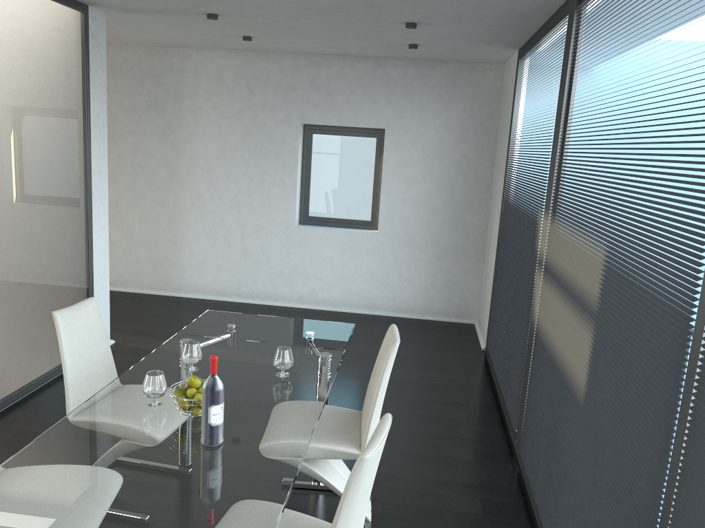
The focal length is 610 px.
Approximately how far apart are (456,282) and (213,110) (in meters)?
3.18

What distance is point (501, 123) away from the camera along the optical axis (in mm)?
5947

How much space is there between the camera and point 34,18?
155 inches

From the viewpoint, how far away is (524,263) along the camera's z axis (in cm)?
407

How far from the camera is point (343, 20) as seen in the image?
444 cm

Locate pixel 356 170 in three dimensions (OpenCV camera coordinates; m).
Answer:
(0.05, -1.02, 6.66)

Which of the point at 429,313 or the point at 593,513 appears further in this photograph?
the point at 429,313

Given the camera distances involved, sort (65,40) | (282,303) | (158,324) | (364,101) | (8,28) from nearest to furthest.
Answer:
(8,28), (65,40), (158,324), (364,101), (282,303)

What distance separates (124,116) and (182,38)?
4.26ft

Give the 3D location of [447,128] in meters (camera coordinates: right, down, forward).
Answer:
(0.97, -1.40, 6.27)

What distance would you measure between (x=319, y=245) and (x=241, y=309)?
1.09 m

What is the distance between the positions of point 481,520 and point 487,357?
100 inches

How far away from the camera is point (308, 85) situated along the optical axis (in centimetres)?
634

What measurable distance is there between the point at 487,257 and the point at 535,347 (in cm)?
271

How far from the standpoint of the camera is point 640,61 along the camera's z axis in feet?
7.32

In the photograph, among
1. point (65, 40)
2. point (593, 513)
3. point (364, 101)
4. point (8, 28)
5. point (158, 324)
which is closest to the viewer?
point (593, 513)

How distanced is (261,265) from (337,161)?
1.41m

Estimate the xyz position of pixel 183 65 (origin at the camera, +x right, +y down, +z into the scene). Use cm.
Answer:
(-179, -210, 645)

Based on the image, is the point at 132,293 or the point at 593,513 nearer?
the point at 593,513

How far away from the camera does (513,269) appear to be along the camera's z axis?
444 cm

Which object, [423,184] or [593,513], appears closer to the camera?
[593,513]

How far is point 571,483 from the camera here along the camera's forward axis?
8.39 feet

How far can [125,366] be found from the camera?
4790 mm
